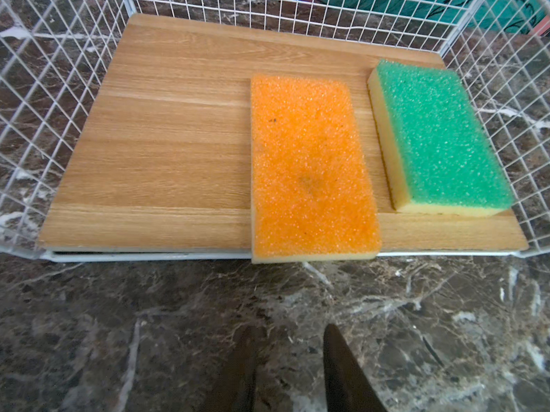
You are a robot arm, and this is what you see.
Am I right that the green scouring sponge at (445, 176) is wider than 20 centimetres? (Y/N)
N

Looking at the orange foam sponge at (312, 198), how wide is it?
It's about 6.7 centimetres across.

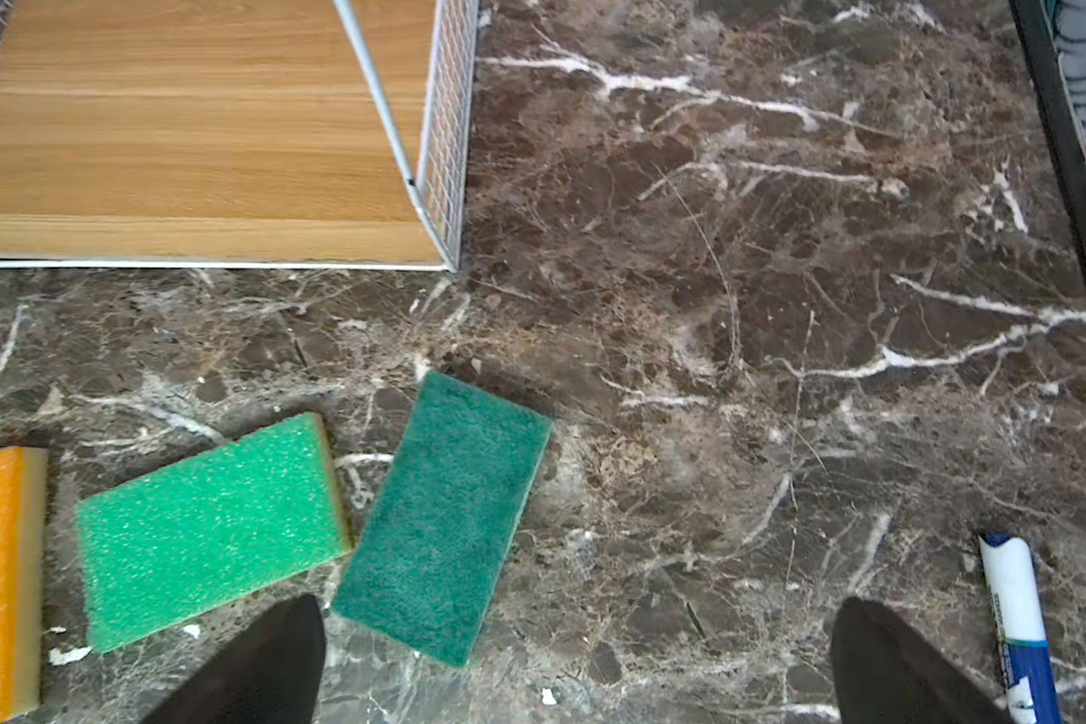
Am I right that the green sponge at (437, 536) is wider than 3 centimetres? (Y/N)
Y

